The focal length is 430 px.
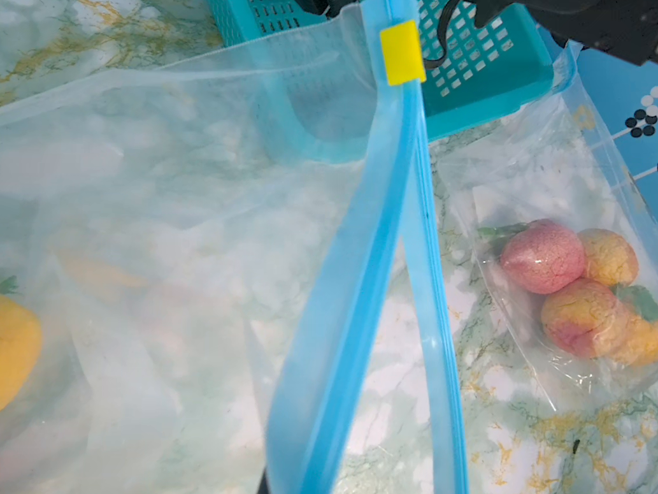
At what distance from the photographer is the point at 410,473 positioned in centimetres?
35.1

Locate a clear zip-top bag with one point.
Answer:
[115, 198]

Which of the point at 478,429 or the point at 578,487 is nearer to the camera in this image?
the point at 478,429

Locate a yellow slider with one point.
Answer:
[402, 52]

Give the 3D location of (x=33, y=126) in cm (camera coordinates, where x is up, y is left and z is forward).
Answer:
(8.1, 21.1, 28.0)

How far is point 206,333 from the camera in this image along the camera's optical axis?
304 millimetres

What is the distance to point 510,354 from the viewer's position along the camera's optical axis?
42.7 centimetres

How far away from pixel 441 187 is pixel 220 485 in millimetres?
316

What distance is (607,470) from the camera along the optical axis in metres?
0.444

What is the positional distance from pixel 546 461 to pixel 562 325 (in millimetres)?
115

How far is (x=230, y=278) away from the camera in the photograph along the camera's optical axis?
320mm

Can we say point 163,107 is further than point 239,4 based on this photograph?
Yes

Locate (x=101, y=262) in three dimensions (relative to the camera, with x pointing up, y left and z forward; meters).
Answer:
(-0.009, 0.160, 0.284)

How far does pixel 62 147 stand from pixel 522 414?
1.441ft

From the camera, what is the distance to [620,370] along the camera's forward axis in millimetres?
390

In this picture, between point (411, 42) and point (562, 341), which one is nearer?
point (411, 42)

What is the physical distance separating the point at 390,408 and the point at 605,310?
20.9 cm

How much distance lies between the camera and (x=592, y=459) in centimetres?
44.0

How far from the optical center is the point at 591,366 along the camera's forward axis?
402mm
